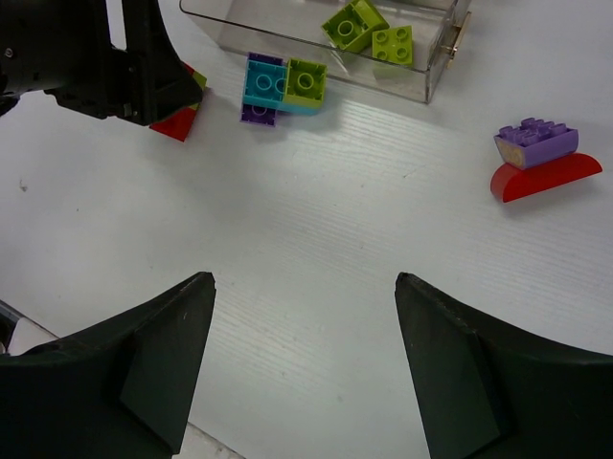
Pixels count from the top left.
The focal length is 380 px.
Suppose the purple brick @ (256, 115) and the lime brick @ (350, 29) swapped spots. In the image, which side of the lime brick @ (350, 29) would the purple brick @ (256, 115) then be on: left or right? right
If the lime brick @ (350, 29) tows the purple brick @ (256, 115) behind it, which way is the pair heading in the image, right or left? right
